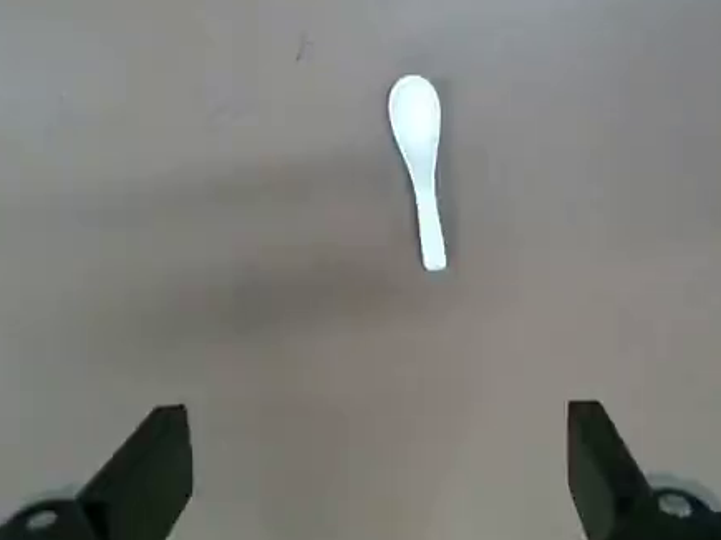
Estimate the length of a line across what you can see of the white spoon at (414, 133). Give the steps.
True size ≈ 12.4 cm
Endpoints: (412, 75), (420, 242)
Size in the image = √((420 - 412)² + (242 - 75)²) = 167 px
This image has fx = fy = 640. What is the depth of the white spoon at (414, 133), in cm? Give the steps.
Distance from the camera = focal length · true size / size in the image = 640 · 12.4 / 167 = 47.5 cm
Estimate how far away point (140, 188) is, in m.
0.478
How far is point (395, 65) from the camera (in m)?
0.463
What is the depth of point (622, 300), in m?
0.495
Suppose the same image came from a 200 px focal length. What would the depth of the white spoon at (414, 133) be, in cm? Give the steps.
Distance from the camera = focal length · true size / size in the image = 200 · 12.4 / 167 = 14.9 cm
